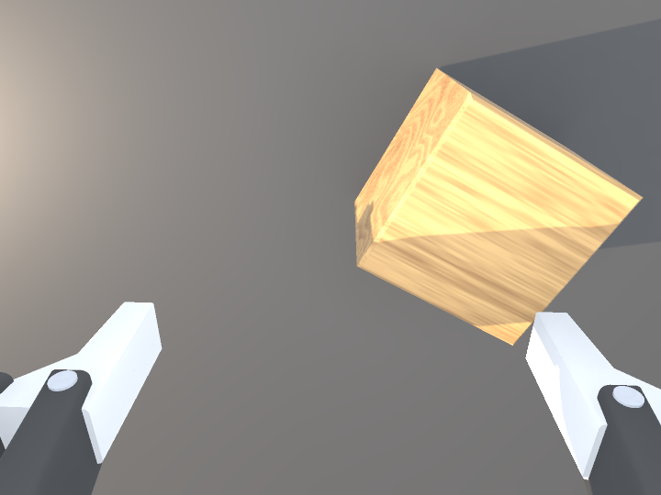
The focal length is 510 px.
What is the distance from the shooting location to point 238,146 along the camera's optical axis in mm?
140

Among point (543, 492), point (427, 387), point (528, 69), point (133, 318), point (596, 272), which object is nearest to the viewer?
point (133, 318)

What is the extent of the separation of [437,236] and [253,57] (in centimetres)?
6.7

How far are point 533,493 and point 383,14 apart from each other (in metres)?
0.179

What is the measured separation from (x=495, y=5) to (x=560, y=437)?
146 mm

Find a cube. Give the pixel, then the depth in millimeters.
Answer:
(482, 211), 102 millimeters

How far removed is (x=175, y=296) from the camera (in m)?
0.162

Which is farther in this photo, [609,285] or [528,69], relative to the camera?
[609,285]

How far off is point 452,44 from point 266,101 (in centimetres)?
4.9

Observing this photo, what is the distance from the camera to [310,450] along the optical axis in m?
0.189

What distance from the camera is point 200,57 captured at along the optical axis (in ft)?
0.428

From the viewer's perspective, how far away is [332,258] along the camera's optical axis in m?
0.154

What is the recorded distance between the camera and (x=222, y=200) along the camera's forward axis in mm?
147

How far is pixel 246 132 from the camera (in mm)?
138

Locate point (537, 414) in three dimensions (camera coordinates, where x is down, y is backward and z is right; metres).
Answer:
(0.058, -0.178, 0.072)

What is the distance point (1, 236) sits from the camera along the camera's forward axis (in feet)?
0.507

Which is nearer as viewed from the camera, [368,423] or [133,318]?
[133,318]

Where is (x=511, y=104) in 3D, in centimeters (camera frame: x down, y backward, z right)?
(-3.7, -13.3, 4.7)
